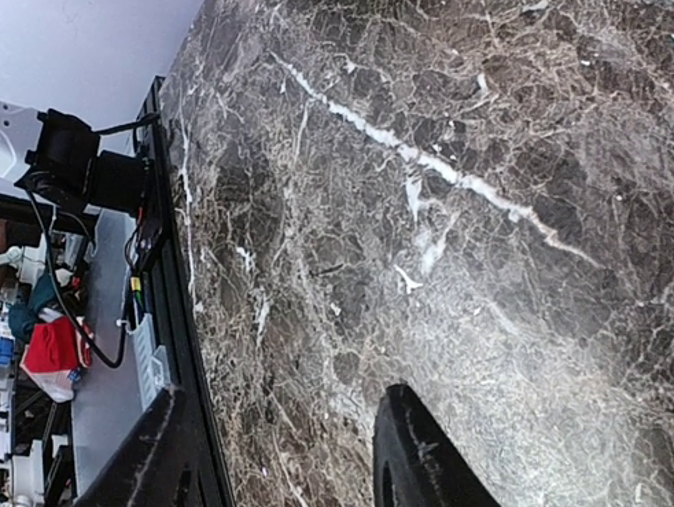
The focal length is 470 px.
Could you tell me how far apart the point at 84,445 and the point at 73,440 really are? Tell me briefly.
About 9.9 centimetres, straight-line.

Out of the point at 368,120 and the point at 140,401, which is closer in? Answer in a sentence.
That would be the point at 368,120.

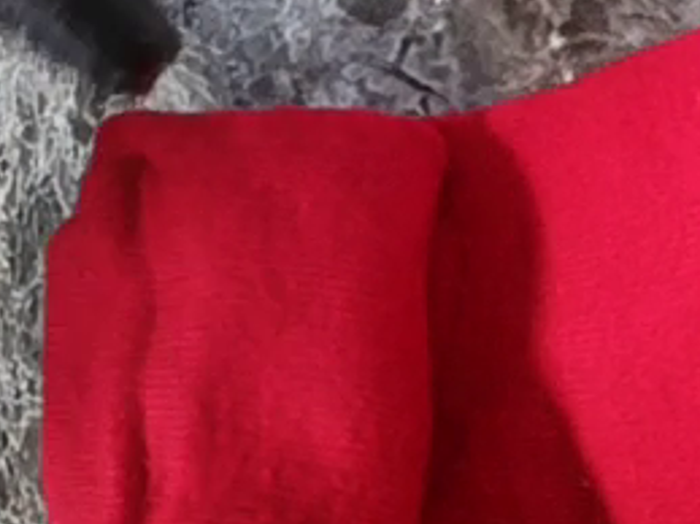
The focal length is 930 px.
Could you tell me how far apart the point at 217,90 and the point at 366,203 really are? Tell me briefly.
About 5.6 centimetres, straight-line.

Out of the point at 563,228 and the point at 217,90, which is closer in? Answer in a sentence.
That would be the point at 563,228.

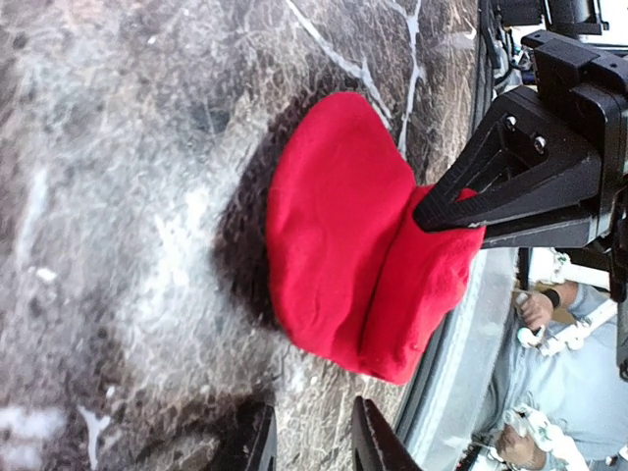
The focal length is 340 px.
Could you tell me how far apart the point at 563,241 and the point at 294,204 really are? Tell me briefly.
About 12.0 centimetres, straight-line.

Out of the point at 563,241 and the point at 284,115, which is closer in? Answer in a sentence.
That would be the point at 284,115.

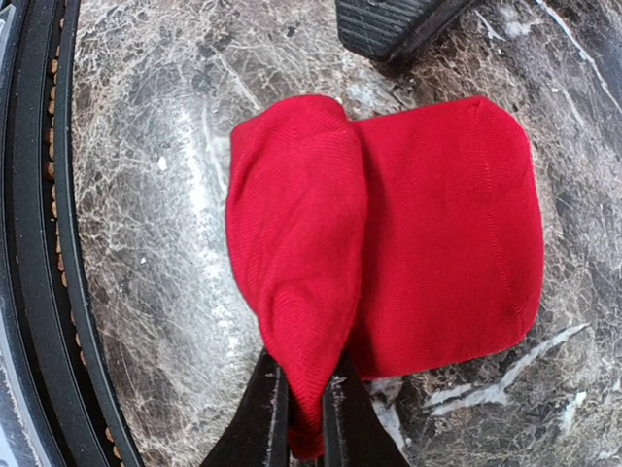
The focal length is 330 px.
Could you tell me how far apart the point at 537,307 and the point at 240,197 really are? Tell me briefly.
About 9.8 centimetres, straight-line.

